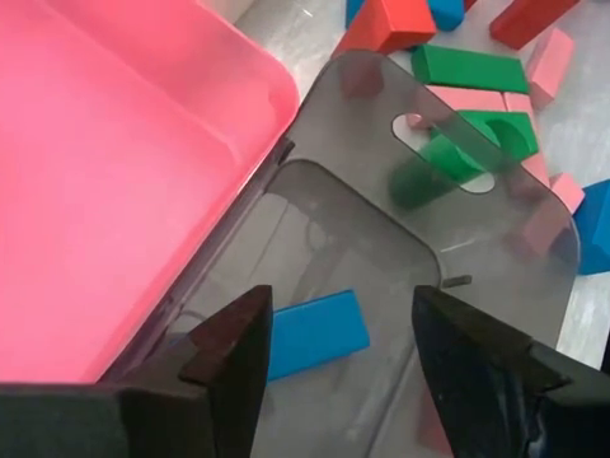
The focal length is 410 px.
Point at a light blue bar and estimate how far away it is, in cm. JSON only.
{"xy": [314, 336], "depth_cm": 19.3}
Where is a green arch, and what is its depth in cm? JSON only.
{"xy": [505, 131], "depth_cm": 26.8}
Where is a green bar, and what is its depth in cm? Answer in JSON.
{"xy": [469, 66], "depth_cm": 29.0}
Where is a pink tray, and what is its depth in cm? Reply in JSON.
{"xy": [74, 191], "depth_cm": 19.5}
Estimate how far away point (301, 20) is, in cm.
27.0
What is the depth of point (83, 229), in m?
0.192
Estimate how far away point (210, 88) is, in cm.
20.5
